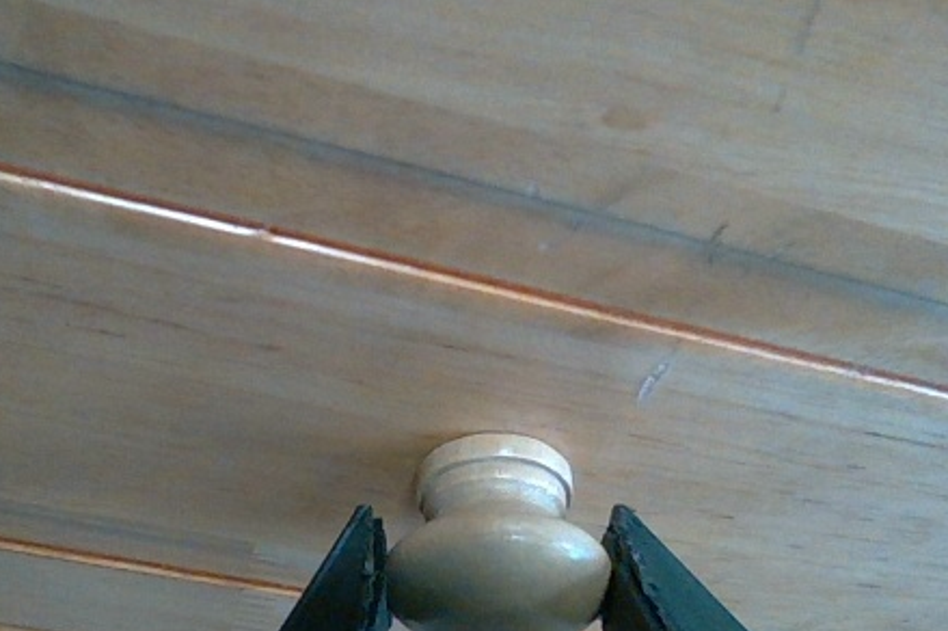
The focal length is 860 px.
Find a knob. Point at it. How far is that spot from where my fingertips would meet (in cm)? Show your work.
Where the fingertips would meet: at (468, 530), depth ≈ 10.0 cm
Knob: at (497, 565), depth ≈ 8.7 cm
Ahead = object depth − fingertip depth = 8.7 − 10.0 = -1.3 cm
Right of the fingertips ≈ 0.2 cm
Down from the fingertips ≈ 0.1 cm
Total distance = √(ahead² + right² + down²) = √((-1.3)² + 0.2² + 0.1²) = 1.3 cm
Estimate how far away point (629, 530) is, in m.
0.09
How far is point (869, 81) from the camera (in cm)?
6.3
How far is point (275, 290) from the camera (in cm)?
8.1
